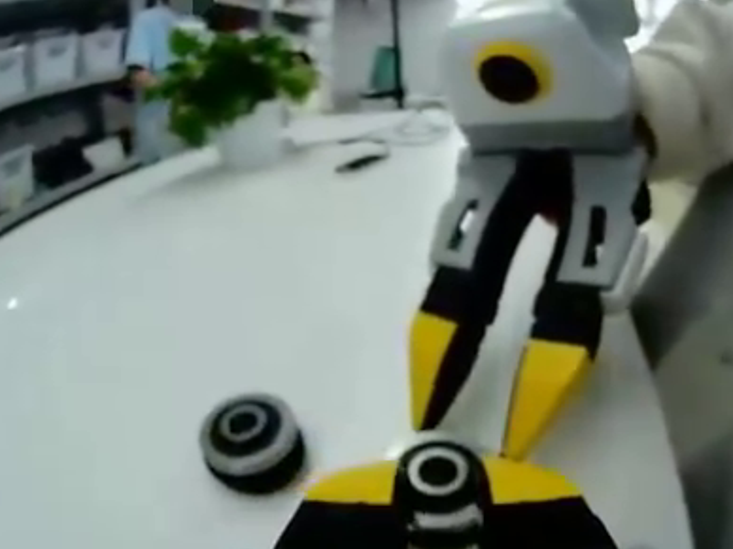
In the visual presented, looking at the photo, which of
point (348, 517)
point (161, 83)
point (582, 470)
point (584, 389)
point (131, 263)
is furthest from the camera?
point (161, 83)

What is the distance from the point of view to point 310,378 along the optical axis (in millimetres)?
199

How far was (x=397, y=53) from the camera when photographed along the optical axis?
73.09 inches

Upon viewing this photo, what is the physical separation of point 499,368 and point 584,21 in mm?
160

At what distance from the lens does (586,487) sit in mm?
118

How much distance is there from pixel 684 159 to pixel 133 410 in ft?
1.078

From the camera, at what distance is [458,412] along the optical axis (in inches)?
6.54

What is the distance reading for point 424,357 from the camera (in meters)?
0.152

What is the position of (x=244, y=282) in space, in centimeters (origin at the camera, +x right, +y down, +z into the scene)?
(-9.6, 0.6, 30.6)

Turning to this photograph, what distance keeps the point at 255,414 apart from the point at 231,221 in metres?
0.344

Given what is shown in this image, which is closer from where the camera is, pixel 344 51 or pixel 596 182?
pixel 596 182

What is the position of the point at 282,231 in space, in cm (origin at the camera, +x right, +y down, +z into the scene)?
(-8.6, -4.4, 40.2)

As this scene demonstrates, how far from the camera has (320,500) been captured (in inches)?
3.22

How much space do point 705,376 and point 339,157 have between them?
27.58 inches

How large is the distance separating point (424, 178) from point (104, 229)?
0.498 meters

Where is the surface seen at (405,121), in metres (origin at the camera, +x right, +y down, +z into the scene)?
(0.114, -0.498, 1.241)

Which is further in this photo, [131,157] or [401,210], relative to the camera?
[131,157]

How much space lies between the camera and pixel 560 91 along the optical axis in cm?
11.9

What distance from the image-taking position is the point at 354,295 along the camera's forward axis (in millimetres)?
270

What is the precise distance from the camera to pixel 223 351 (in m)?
0.226

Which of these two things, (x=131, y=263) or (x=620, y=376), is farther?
(x=131, y=263)

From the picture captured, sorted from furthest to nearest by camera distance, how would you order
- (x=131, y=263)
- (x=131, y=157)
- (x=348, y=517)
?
(x=131, y=157), (x=131, y=263), (x=348, y=517)

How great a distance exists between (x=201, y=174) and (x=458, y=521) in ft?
2.843
